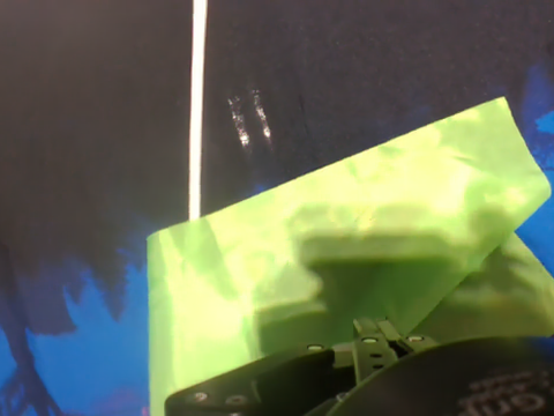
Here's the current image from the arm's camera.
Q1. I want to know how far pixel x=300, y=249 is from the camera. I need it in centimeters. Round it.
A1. It's about 37 centimeters away.

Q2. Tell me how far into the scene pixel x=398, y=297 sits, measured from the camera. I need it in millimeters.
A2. 369 millimeters from the camera.

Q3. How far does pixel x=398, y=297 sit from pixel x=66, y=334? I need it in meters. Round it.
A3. About 0.24 meters, straight-line.

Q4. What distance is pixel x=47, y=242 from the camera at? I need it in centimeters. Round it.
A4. 37 centimeters or so.

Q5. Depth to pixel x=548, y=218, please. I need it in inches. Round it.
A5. Approximately 14 inches.

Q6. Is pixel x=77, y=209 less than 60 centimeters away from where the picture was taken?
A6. Yes

